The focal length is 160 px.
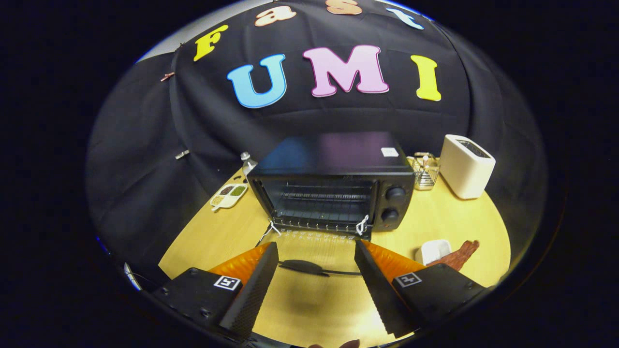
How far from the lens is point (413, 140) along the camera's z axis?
660 mm

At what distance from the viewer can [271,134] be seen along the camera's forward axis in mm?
783

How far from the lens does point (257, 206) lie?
0.506 metres

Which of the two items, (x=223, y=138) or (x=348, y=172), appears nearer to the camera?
(x=348, y=172)

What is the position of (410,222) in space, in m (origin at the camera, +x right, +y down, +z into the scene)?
(0.231, 0.116, 0.318)

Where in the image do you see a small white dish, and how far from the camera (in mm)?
[433,251], 215 mm

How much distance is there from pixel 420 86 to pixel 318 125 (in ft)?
1.881

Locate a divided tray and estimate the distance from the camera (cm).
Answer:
[228, 195], 57.2 cm

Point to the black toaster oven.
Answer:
(333,181)

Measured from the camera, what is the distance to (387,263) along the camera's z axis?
0.092m

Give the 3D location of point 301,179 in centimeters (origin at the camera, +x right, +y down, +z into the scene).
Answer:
(-2.3, -0.3, 28.1)

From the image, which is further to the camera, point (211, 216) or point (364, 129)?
point (364, 129)

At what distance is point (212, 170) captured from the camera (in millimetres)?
929

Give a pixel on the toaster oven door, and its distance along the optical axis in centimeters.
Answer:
(314, 241), 34.2 centimeters

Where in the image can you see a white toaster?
[466,166]

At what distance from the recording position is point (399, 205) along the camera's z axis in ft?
0.860

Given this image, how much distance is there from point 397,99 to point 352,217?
63.3 centimetres

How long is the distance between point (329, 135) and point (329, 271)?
15.22 inches

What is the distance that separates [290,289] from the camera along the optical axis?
9.82 inches

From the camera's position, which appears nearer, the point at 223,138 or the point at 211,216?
the point at 211,216

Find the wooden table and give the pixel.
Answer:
[464, 217]

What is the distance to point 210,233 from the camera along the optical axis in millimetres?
440

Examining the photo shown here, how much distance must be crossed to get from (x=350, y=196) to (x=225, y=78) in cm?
91.4
